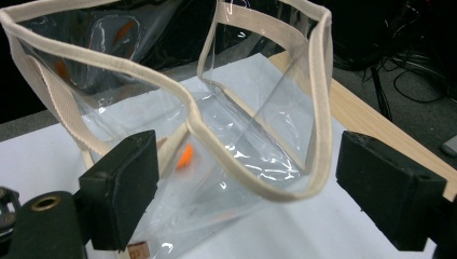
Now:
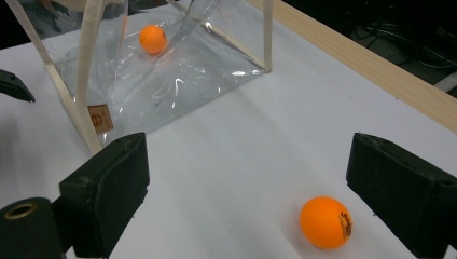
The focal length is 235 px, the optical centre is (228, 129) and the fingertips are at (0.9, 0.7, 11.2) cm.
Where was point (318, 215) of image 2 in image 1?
out of view
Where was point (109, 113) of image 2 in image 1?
[147, 245]
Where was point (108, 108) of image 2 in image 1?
[147, 243]
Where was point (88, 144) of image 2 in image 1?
out of view
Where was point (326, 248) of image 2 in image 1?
out of view
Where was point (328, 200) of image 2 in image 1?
out of view
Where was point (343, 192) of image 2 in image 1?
out of view
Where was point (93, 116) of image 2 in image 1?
[131, 252]
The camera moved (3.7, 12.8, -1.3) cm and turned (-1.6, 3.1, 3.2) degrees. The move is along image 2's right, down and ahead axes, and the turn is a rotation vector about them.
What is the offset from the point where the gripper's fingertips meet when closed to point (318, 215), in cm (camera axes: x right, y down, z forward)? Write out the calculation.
Match in image 1: out of view, so can't triangulate
Estimated depth ~ 18.0 cm
Right of the camera ~ 7.0 cm
Down from the camera ~ 6.7 cm
Offset = (right, down, depth) - fingertips = (7.0, 6.7, 18.0) - (0.9, 0.7, 11.2) = (6.1, 6.0, 6.8) cm
If I closed now, would that point be between the fingertips? no
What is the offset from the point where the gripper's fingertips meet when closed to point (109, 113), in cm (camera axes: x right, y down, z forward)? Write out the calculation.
Match in image 1: (147, 245)
Lens distortion: small
Corrected for the turn = (147, 245) rotated by (1.6, -3.1, -3.2) degrees = (140, 244)
Disparity in y = 244 - 113 = 131 px
Pixels from centre = 244 - 129 = 115 px
Depth = (focal length * move down - pixels from centre * move ahead) / disparity = (235 * 12.8 - 115 * (-1.3)) / 131 = (3008 - (-149.5)) / 131 = 3157.5 / 131 = 24.1 cm
Right of the camera = (x - centre x) * depth / focal length = (109 - 228) * 24.1 / 235 = -12.2 cm
Down from the camera = (y - centre y) * depth / focal length = (113 - 129) * 24.1 / 235 = -1.6 cm
Offset = (right, down, depth) - fingertips = (-12.2, -1.6, 24.1) - (0.9, 0.7, 11.2) = (-13.1, -2.3, 12.9) cm
If I closed now, would that point be between the fingertips? no
